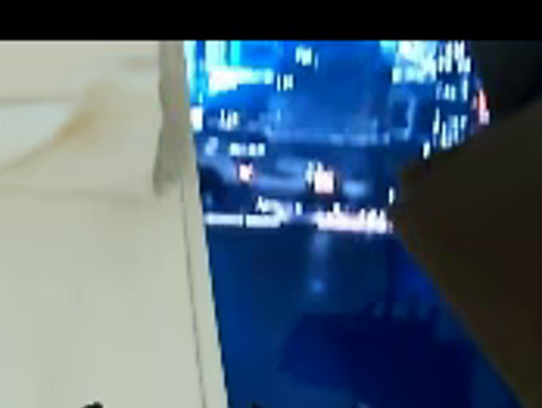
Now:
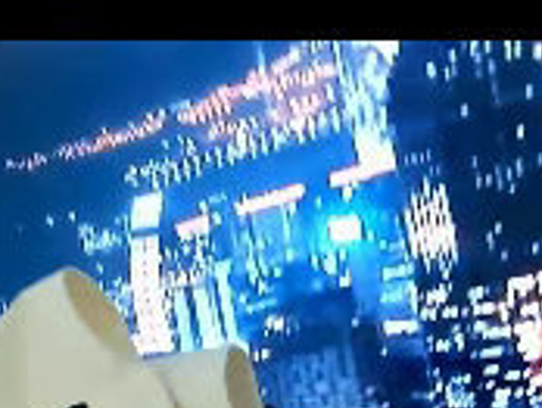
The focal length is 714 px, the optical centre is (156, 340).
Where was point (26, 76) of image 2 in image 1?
out of view
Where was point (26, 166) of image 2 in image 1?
out of view
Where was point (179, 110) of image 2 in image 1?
out of view
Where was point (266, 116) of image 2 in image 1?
out of view
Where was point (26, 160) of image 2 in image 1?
out of view
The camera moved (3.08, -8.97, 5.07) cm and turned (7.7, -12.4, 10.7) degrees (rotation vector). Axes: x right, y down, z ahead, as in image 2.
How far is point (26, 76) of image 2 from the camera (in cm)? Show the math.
Same point in image 1: out of view, so can't triangulate
Depth by eye ≈ 32.4 cm
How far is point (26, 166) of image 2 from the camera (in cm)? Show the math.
Same point in image 1: out of view, so can't triangulate
Depth by eye ≈ 32.4 cm
